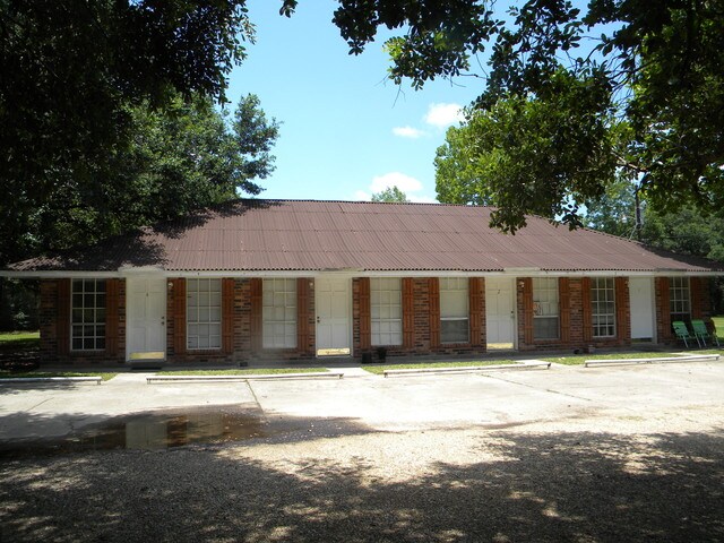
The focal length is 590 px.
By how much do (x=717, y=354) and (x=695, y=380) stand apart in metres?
5.40

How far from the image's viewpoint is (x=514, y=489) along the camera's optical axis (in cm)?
541

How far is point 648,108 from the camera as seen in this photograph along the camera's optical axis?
20.9ft

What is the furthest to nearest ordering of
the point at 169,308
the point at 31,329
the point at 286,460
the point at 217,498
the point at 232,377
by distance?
the point at 31,329, the point at 169,308, the point at 232,377, the point at 286,460, the point at 217,498

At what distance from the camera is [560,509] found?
15.9 ft

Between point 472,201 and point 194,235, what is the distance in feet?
84.5

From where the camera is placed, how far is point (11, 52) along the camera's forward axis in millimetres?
7156

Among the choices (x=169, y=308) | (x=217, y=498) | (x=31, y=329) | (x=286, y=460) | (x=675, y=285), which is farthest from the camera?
(x=31, y=329)

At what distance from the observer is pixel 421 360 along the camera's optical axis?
16.2 m

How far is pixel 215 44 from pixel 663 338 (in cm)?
1714

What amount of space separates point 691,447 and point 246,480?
506cm

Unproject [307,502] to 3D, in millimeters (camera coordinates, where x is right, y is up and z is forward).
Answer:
(-464, -1956, 5027)

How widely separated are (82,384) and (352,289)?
706 cm

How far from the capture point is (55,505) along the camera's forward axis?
16.4 ft

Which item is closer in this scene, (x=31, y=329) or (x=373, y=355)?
(x=373, y=355)

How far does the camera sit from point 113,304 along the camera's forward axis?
15.1 m

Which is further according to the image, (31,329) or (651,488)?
(31,329)

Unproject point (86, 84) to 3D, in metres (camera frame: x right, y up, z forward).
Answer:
(-3.37, 2.29, 7.27)

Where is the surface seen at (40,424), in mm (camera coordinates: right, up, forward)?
(-4554, -2169, 8414)

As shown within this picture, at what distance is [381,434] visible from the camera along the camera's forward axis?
7738mm

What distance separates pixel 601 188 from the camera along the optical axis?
25.5 ft

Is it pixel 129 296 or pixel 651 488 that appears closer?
pixel 651 488

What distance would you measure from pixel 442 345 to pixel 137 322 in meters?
8.29
